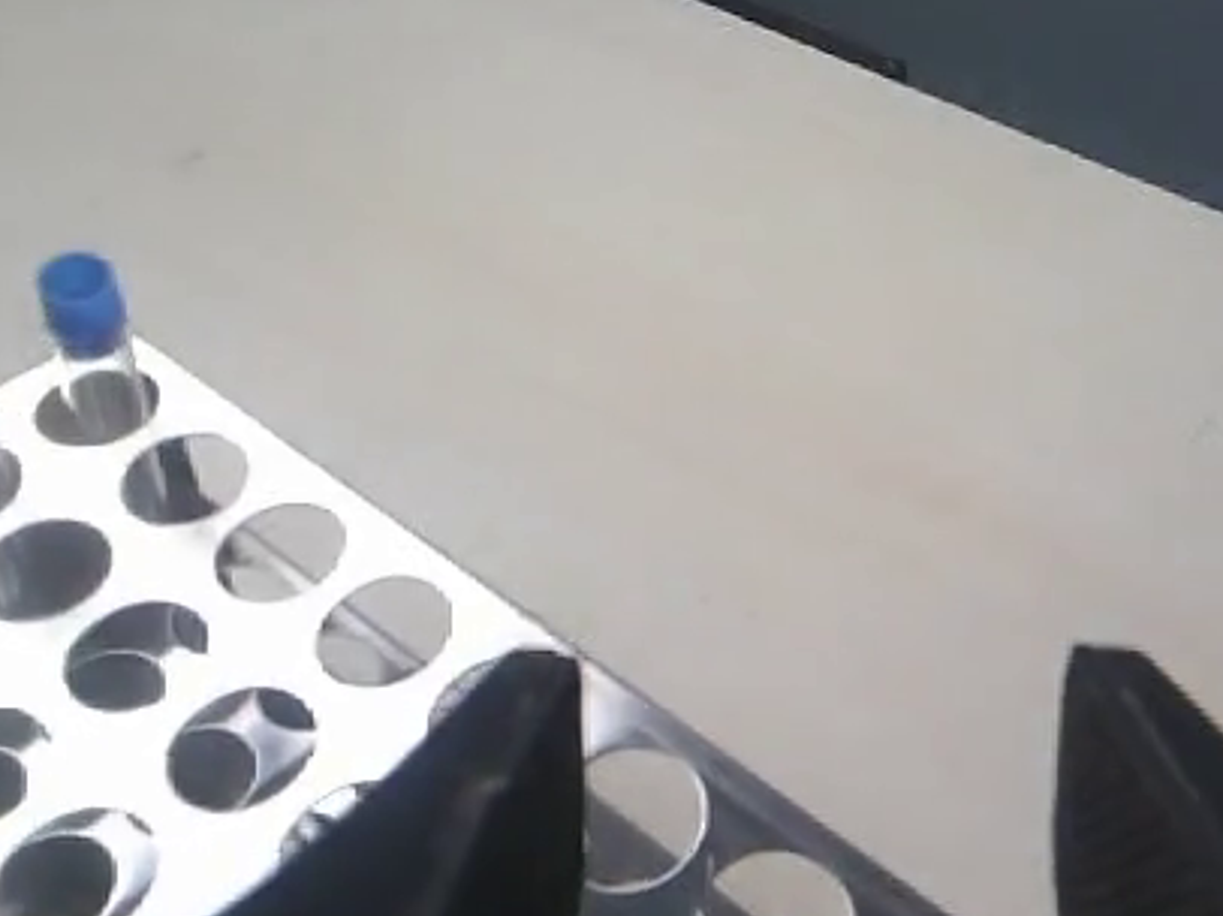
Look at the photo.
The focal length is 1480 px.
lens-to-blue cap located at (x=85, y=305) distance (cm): 23.9
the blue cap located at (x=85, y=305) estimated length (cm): 1.8
